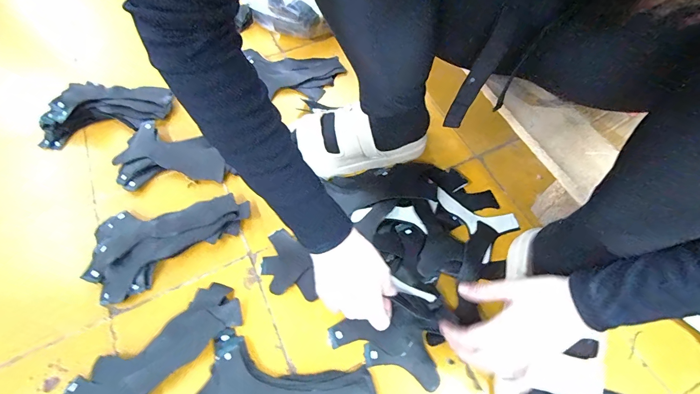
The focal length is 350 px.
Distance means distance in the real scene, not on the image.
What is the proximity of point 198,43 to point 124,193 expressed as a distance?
0.42 meters

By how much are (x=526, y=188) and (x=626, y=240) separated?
0.804ft

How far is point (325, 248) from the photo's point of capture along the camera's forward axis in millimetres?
341

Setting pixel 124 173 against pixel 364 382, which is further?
pixel 124 173

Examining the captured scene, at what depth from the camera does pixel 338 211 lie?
0.34 metres

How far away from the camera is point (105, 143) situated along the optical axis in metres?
0.63

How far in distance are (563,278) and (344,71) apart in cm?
52.7

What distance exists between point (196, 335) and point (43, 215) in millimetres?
392

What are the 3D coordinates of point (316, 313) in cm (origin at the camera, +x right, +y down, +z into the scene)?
(-4.5, 15.7, 46.6)

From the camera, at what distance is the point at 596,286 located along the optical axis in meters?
0.31

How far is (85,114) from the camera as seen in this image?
2.042ft

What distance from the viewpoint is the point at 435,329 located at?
449 mm

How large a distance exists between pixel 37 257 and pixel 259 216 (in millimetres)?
387

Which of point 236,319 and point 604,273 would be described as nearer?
point 604,273

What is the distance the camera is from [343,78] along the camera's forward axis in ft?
2.24

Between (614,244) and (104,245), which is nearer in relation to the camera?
(614,244)

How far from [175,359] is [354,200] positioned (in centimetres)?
31.4

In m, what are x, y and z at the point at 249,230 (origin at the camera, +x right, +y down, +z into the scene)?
(-0.154, 0.051, 0.528)

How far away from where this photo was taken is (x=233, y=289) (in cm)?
48.3

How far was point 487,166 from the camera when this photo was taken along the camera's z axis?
58.2cm

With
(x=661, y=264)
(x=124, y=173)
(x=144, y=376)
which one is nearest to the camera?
(x=661, y=264)

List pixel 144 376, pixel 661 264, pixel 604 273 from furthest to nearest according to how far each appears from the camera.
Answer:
1. pixel 144 376
2. pixel 604 273
3. pixel 661 264

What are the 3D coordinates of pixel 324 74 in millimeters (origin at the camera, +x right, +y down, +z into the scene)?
(-50, -240, 681)
